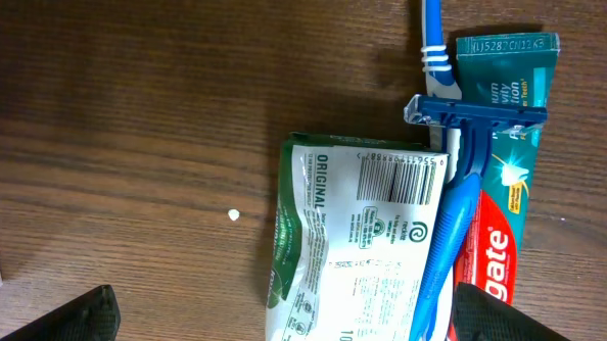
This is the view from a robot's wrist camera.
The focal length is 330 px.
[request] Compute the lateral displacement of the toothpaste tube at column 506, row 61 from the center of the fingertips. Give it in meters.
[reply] For the toothpaste tube at column 506, row 61: 0.082 m right.
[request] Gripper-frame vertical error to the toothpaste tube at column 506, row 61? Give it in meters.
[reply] Shift 0.062 m up.
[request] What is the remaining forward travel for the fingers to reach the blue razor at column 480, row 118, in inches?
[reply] I'd say 1.4 in.
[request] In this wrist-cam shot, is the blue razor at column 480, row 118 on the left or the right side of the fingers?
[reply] Looks like right.
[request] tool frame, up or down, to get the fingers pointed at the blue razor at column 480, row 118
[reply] It's up.
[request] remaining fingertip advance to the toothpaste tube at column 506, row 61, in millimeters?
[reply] Roughly 55 mm.
